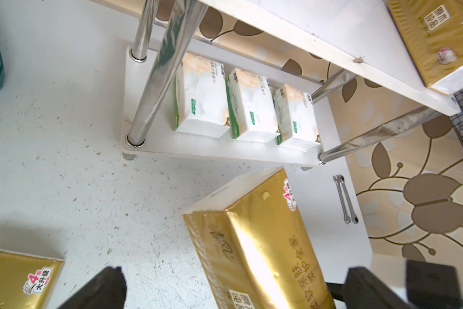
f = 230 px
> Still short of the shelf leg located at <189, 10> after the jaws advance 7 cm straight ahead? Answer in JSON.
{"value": true}
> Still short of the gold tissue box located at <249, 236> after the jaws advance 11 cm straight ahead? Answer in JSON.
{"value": false}
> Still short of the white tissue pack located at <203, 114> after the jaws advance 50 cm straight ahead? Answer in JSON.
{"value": false}
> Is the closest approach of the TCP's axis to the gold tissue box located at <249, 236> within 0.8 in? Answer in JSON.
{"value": false}
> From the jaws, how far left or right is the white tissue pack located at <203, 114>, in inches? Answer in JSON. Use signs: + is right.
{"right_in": -2.1}
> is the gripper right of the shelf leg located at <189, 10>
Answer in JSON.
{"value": true}
